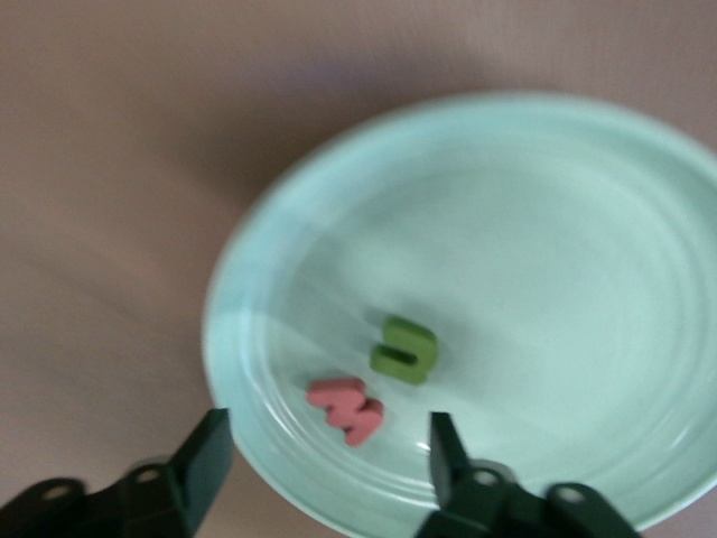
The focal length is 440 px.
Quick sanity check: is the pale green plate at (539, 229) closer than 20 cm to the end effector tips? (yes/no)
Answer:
yes
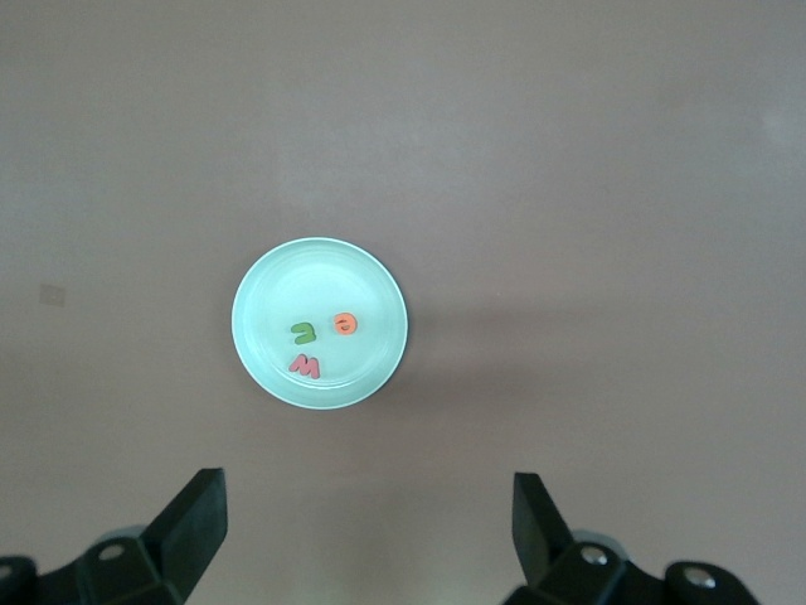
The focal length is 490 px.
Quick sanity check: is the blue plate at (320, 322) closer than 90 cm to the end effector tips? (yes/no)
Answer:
yes
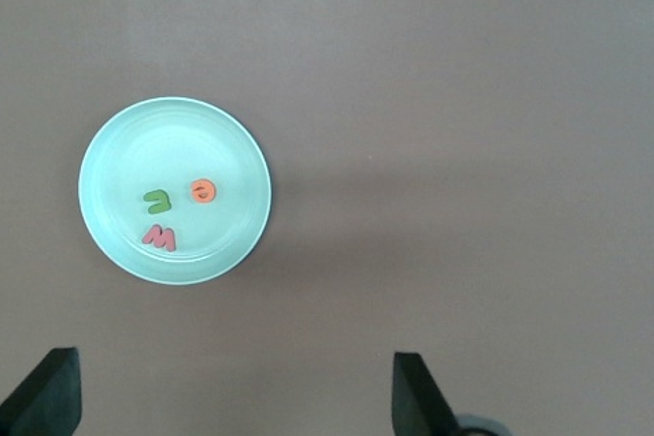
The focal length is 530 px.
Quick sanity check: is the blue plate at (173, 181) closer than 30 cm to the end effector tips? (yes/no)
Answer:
no
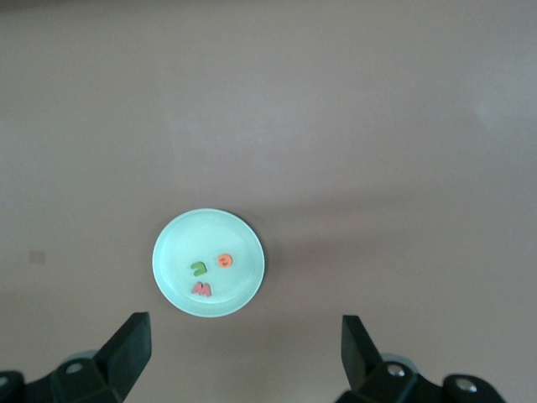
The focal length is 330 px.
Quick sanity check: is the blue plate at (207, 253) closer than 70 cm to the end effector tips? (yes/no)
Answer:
yes
